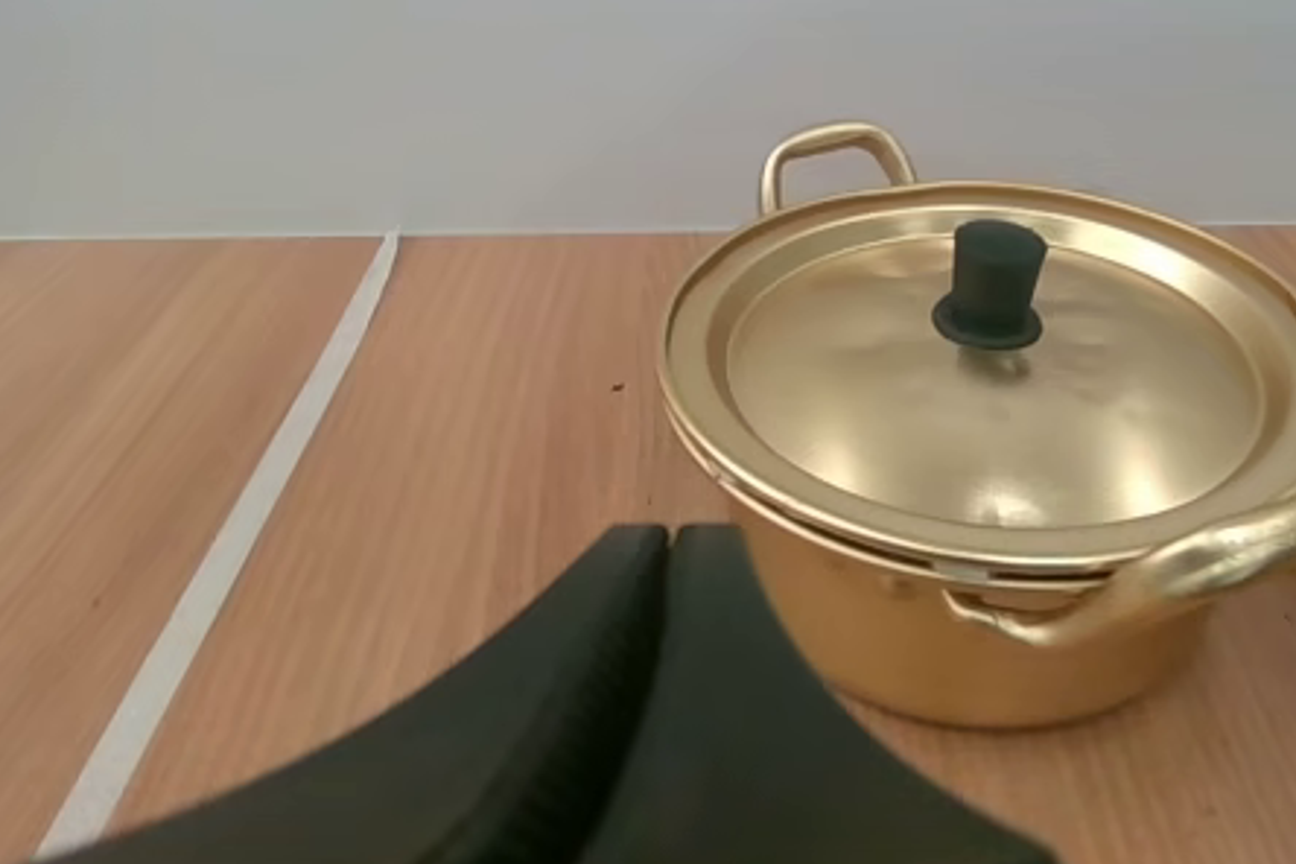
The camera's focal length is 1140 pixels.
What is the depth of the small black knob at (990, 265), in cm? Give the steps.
Real size ≈ 3.2 cm
Edges: (984, 348), (994, 220)
Size in pixels = √((994 - 984)² + (348 - 220)²) = 128 px
Distance = focal length × real size / size in pixels = 1140 × 3.2 / 128 = 28.5 cm
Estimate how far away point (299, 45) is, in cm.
45.4
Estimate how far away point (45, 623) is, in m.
0.304
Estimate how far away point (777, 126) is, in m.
0.478
